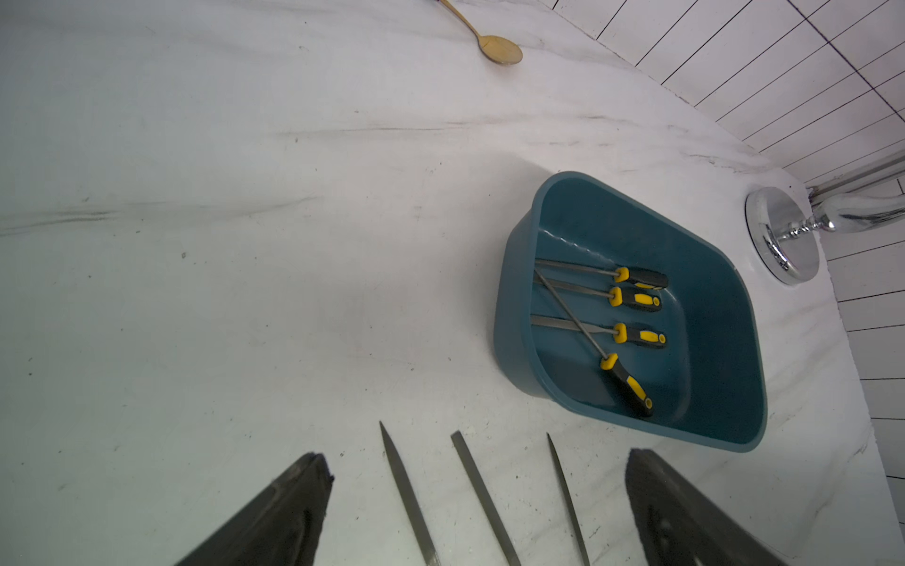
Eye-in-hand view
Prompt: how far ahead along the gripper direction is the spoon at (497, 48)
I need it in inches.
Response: 13.3

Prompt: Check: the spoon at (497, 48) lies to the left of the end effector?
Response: nope

